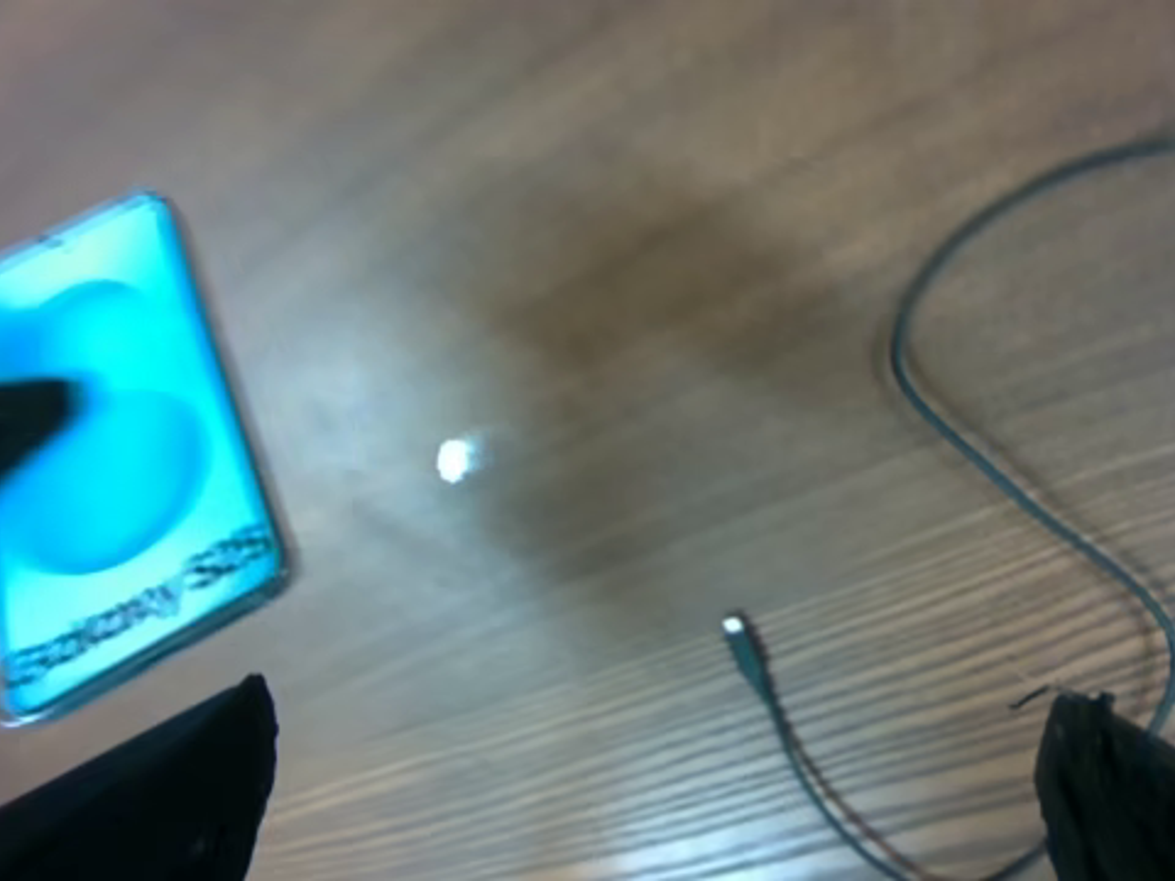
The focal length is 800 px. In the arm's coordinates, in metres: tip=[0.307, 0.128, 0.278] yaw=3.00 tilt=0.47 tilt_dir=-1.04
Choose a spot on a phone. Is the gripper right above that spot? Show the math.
Phone: at (123, 529)
Going straight down, the gripper lands at: (846, 478)
Gap right in the picture ~ -0.149 m
Gap up in the picture ~ 0.005 m (measured in the arm's xy plane; from this camera angle, the point appears below the landing spot)
Picture right, in the arm's axes = (cos(yaw), sin(yaw)) = (cos(3.00), sin(3.00)) = (-0.990, 0.141)
Picture up, in the arm's axes = (-sin(yaw), cos(yaw)) = (-0.141, -0.990)
Move = gap right * picture right + gap up * picture up = -0.149 * (-0.990, 0.141) + 0.005 * (-0.141, -0.990) = (0.147, -0.026) m
New position = tip + move = (0.307, 0.128) + (0.147, -0.026) = (0.454, 0.102) m
Length of the move = sqrt(0.147**2 + (-0.026)**2) = 0.149 m
Lined up (within 0.02 m)? 0.149 >= 0.02, so no
